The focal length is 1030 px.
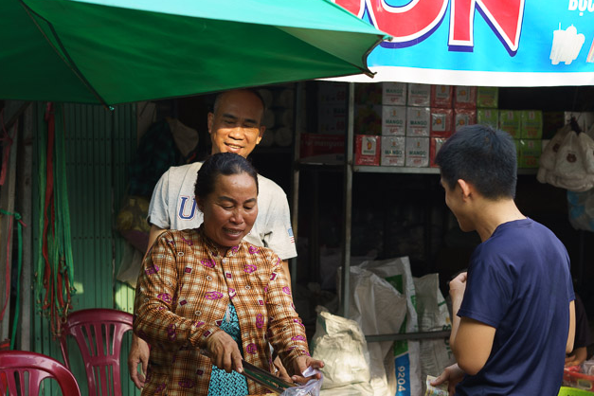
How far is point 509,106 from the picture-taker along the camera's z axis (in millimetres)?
7588

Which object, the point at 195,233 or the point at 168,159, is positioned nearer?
the point at 195,233

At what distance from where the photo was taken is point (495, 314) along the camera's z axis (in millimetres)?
3224

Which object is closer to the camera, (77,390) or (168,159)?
(77,390)

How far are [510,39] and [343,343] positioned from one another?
2.08 metres

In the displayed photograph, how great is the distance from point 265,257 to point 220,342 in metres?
0.70

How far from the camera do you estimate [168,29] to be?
366 cm

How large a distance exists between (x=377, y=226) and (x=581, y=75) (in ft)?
7.44

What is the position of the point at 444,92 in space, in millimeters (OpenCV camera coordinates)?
(998, -712, 6981)

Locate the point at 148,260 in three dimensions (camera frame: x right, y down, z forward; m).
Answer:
(-0.61, 0.26, 4.31)

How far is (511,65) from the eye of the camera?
5.88 metres

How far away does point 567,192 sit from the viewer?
7.70 metres

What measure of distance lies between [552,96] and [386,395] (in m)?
2.65

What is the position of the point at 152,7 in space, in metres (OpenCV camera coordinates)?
(-0.37, -0.48, 2.68)

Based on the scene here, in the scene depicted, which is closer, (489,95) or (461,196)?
(461,196)

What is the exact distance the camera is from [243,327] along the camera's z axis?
4253 millimetres

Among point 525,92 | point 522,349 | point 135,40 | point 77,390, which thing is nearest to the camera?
point 522,349

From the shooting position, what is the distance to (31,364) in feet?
16.0

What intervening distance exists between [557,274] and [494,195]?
0.33 m

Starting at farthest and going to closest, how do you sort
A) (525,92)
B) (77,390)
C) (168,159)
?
(525,92), (168,159), (77,390)

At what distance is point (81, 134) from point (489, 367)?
12.3 ft

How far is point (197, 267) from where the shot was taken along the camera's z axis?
4256 mm

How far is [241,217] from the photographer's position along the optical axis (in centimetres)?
422
